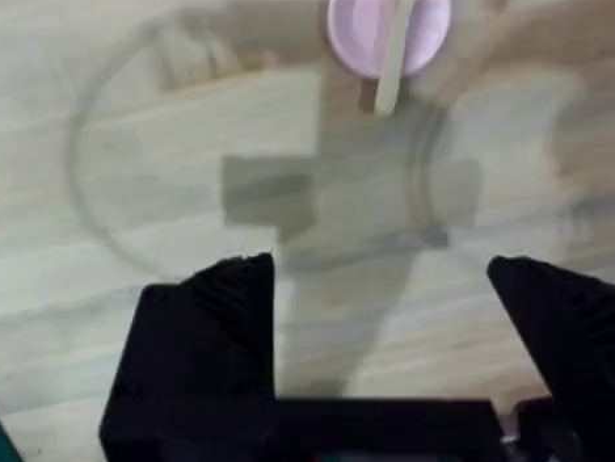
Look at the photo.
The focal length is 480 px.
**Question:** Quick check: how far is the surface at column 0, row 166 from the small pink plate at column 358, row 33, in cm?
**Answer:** About 27.2 centimeters

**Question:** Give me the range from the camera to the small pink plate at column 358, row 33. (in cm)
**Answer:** About 32.4 centimeters

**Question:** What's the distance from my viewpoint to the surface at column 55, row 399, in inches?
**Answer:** About 15.6 inches

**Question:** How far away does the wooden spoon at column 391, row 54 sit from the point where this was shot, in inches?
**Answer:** About 12.5 inches

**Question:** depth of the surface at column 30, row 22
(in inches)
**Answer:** About 12.2 inches

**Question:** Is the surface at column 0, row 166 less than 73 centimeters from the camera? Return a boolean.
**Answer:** True

